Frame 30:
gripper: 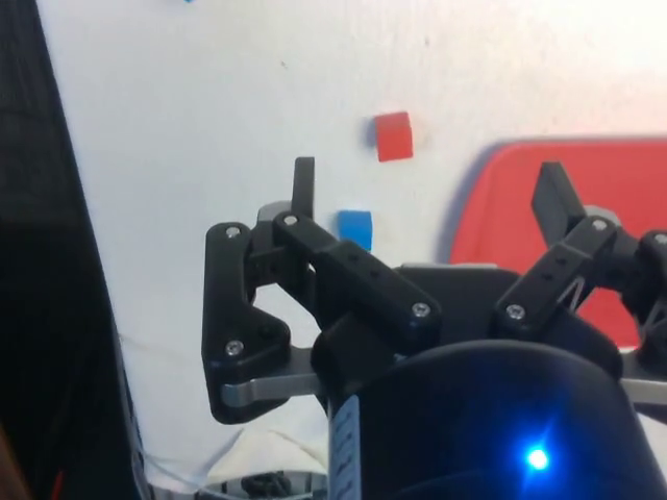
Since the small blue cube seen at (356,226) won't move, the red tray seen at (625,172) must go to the left in the image to meet it.
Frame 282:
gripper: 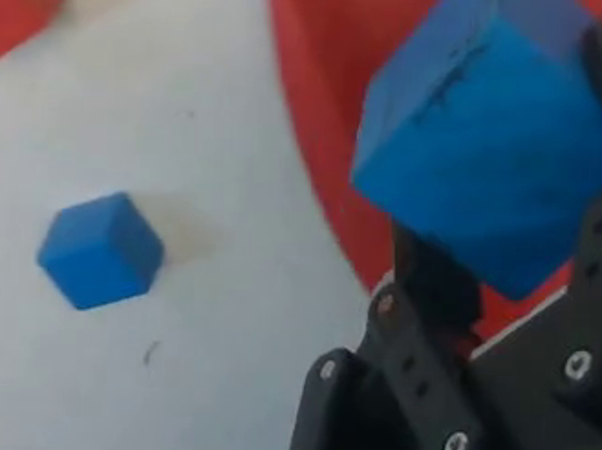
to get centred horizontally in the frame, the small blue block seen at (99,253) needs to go right.
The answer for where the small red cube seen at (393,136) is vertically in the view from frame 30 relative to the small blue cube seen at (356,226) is up.
